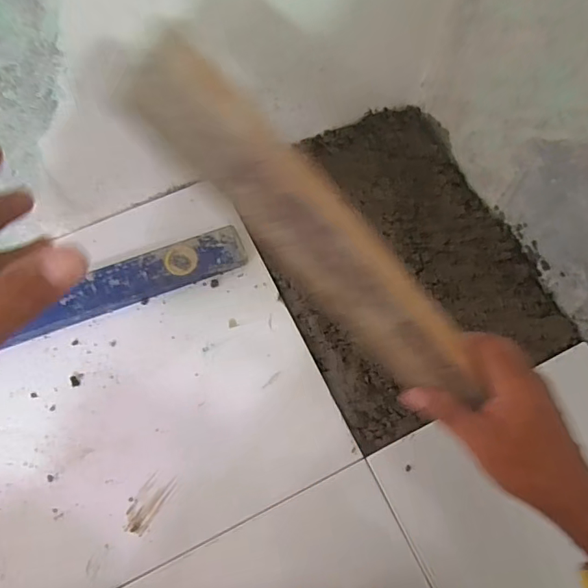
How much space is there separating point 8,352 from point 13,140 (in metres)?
0.238

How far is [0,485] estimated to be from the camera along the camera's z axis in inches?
19.90

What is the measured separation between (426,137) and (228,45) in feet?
1.019

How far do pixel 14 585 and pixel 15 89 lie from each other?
0.471m

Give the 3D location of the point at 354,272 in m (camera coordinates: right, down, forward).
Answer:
(0.041, -0.015, 0.331)

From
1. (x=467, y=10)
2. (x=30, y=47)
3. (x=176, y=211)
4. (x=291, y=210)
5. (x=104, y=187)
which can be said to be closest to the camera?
(x=291, y=210)

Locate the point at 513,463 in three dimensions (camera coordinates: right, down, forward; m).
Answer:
(0.157, 0.122, 0.344)

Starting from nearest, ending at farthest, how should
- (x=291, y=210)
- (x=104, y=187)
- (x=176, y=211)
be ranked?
(x=291, y=210), (x=104, y=187), (x=176, y=211)

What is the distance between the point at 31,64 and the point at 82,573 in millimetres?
474

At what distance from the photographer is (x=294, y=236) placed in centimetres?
32.3

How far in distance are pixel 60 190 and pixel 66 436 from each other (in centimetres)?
27.1

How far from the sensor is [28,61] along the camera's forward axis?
39.7 centimetres

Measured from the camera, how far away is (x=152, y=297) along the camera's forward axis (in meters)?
0.575

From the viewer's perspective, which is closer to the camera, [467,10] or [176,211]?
[467,10]

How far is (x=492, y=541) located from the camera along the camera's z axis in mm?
506

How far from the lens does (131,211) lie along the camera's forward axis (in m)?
0.618

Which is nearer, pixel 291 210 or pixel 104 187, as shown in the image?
pixel 291 210

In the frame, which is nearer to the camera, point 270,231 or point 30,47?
point 270,231

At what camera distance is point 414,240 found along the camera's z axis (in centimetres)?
60.6

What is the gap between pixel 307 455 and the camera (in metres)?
0.524

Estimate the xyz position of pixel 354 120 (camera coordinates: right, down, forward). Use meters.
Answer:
(0.083, -0.239, 0.661)

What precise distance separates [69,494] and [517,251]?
1.911 ft

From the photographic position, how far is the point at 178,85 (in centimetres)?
27.9
